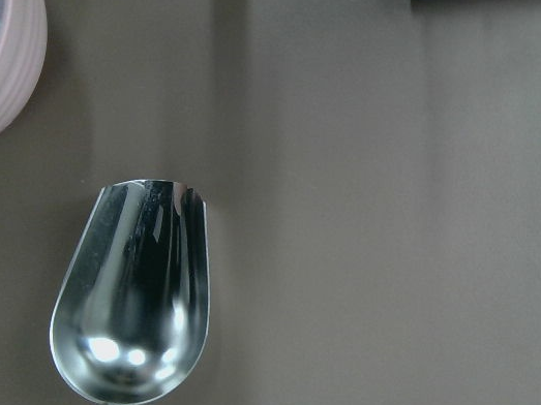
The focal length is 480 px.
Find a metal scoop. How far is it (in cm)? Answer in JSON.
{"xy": [128, 326], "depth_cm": 31.3}
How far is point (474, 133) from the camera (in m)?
0.343
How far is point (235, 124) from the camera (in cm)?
34.0
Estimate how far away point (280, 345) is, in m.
0.344
